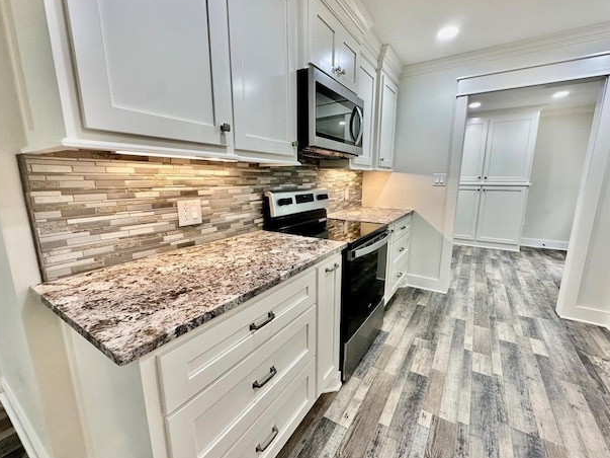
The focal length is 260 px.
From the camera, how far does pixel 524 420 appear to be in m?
1.37

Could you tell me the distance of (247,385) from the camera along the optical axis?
35.5 inches

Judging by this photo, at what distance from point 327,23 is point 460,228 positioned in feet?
14.4

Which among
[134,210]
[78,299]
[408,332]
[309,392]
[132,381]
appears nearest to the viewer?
[132,381]

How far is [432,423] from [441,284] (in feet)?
5.82

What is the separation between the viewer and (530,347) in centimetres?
195

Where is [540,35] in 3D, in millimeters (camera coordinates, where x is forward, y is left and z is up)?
(2124, -1937, 1580)

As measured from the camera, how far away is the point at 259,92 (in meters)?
1.19

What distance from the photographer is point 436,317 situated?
2.38 meters

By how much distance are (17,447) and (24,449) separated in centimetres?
5

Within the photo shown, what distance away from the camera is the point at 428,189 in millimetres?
2789

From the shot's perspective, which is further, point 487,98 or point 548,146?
point 548,146

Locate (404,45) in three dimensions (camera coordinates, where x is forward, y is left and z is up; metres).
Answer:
(2.32, -0.88, 1.62)

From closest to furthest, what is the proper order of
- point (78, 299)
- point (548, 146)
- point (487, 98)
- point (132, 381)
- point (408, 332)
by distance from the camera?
point (132, 381) → point (78, 299) → point (408, 332) → point (487, 98) → point (548, 146)

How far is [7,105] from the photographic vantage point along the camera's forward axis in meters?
0.78

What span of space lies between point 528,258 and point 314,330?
14.4ft

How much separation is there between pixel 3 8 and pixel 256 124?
0.75 m

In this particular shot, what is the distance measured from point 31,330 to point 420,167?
304cm

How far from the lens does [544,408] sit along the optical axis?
1428 millimetres

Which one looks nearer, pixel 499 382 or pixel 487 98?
pixel 499 382

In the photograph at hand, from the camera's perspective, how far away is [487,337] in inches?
81.5

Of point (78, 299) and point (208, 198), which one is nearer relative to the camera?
point (78, 299)

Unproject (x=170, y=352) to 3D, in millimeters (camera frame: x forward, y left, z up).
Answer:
(636, 321, -294)
